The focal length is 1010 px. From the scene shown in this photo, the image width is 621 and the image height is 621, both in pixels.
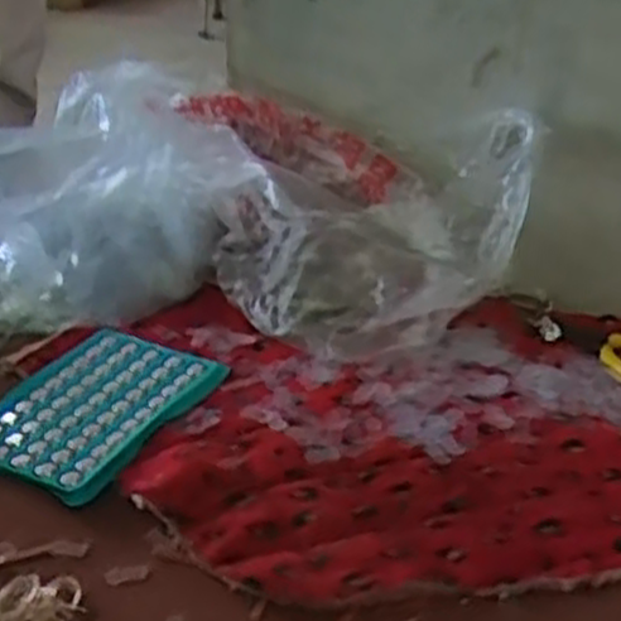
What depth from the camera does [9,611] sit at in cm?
40.8

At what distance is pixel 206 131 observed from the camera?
2.121 ft

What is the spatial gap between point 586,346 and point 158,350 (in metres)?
0.253

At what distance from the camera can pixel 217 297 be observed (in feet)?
2.103

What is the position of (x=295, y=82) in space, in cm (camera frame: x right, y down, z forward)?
(-0.9, -14.4, 64.7)

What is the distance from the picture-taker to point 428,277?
23.27 inches

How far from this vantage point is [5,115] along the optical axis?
1046 mm

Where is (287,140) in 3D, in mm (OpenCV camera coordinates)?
(-15, -108, 646)

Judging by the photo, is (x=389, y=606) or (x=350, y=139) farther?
(x=350, y=139)

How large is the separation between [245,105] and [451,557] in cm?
32.5

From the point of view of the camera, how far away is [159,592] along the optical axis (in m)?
0.439

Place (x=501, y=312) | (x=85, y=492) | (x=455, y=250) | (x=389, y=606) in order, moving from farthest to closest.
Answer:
(x=501, y=312) → (x=455, y=250) → (x=85, y=492) → (x=389, y=606)

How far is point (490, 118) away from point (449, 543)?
0.267 meters

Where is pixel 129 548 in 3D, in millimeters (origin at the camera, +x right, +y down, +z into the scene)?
(-83, 110, 462)

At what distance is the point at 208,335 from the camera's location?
2.034ft

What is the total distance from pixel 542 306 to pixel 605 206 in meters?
0.075

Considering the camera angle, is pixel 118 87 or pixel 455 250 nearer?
pixel 455 250

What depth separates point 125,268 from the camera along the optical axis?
62.5 centimetres

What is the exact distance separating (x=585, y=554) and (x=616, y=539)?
19mm

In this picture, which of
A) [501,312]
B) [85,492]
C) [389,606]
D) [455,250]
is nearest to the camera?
[389,606]

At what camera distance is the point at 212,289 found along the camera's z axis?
2.114 ft

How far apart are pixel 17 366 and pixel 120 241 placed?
0.345 feet
